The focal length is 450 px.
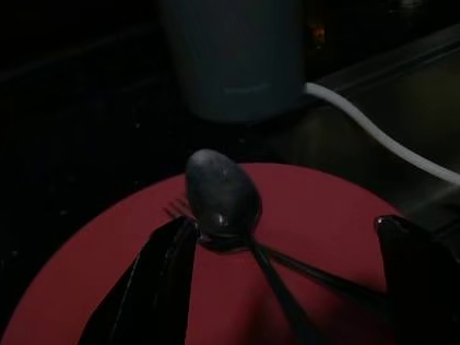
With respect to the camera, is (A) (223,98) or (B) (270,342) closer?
(B) (270,342)

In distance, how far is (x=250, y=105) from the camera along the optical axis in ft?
1.174

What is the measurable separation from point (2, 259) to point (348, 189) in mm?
221

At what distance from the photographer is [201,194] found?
266 millimetres

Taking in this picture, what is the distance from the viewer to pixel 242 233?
0.253 metres

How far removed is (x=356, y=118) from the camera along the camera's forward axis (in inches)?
16.60

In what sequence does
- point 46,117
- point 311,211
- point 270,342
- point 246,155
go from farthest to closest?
point 46,117 → point 246,155 → point 311,211 → point 270,342

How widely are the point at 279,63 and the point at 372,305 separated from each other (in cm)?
20.7

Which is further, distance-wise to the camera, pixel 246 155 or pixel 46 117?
pixel 46 117

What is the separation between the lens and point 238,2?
0.307m

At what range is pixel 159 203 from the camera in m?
0.279

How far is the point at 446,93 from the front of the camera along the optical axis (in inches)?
18.84

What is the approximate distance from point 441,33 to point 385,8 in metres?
0.073

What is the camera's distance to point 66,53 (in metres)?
0.415

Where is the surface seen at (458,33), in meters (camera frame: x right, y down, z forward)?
(0.247, -0.151, 0.466)

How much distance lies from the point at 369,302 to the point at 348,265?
0.025 m

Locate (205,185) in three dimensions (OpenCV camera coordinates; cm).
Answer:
(-1.4, 0.7, 26.7)
